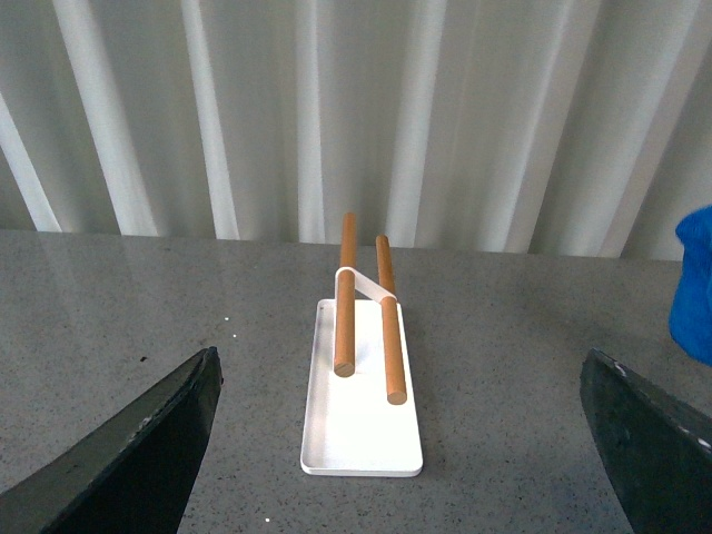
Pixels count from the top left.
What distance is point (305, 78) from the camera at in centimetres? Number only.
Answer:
59.1
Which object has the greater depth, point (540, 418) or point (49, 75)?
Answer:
point (49, 75)
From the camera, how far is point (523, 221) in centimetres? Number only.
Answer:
71.3
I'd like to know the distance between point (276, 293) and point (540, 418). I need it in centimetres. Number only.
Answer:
35.6
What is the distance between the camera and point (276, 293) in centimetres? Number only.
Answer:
60.7
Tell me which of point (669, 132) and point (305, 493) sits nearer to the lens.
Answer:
point (305, 493)
